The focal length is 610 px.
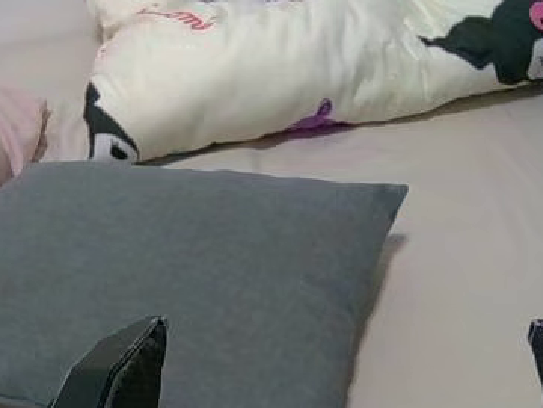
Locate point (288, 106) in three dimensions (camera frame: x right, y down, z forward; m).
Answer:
(0.021, -0.112, 0.727)

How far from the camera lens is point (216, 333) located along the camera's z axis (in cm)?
41.9

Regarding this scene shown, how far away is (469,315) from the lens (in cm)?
53.2

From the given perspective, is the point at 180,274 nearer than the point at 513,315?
Yes

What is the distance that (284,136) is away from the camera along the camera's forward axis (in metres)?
0.774

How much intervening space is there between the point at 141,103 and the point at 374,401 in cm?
42.5

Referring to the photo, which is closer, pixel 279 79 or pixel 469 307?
pixel 469 307

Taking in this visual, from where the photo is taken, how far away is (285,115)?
0.733 meters

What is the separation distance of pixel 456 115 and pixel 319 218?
0.374 meters

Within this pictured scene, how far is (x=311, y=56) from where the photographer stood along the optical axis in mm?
720

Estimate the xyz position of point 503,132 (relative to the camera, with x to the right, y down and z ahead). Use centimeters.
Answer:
(28.5, -8.7, 74.6)

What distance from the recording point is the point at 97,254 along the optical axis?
47.3cm

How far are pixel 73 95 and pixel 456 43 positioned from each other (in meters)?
0.532

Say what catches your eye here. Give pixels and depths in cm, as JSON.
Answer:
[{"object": "grey pillow", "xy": [151, 296], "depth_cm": 44.1}]

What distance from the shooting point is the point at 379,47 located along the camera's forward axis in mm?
737

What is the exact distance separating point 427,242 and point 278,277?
0.225 m

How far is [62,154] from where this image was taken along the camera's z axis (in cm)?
78.8
